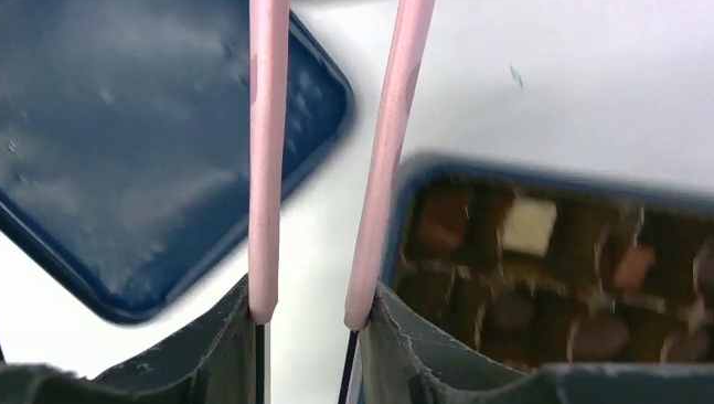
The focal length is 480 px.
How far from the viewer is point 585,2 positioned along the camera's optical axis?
9.28 inches

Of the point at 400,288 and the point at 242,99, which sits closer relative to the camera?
the point at 400,288

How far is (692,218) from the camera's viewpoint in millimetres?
203

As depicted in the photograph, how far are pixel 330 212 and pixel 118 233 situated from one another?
11.7cm

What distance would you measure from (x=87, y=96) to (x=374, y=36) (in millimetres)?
149

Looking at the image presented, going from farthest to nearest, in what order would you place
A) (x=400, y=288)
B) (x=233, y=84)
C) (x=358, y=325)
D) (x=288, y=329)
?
(x=288, y=329) > (x=233, y=84) > (x=400, y=288) > (x=358, y=325)

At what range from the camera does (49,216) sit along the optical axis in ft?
0.81

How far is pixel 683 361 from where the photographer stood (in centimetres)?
23.4

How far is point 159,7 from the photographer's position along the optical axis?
0.754 feet

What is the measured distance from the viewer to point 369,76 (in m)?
0.24

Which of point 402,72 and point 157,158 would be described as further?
point 157,158

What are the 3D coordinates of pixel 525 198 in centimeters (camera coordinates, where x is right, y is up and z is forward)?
(7.8, 0.1, 23.0)

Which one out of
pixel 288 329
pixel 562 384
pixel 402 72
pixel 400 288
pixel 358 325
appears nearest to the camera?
pixel 562 384

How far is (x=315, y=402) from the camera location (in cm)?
27.2

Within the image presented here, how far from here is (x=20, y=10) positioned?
228 mm

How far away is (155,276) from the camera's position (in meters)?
0.25

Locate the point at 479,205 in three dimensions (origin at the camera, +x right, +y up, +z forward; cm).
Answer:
(5.4, -0.2, 21.8)

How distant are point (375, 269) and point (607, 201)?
134 mm

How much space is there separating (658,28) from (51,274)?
1.101 feet

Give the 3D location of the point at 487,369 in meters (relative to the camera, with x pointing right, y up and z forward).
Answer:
(0.020, -0.026, 0.076)

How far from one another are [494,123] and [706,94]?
9.9cm

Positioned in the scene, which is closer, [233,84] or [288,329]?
[233,84]

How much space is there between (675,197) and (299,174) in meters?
0.19
